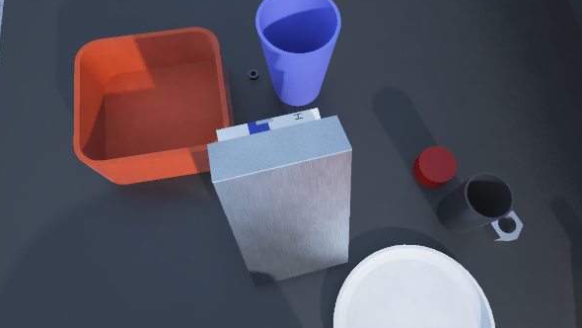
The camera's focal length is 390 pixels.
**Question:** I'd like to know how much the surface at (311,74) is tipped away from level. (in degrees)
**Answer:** 84

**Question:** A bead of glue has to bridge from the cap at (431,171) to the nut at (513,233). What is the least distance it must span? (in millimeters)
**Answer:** 50

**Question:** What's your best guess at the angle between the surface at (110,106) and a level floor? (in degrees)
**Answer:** 0

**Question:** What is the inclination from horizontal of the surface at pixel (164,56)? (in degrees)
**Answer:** 90

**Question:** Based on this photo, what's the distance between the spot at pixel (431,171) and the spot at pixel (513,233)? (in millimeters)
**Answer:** 91

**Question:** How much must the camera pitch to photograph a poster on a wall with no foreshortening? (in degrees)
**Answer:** 70

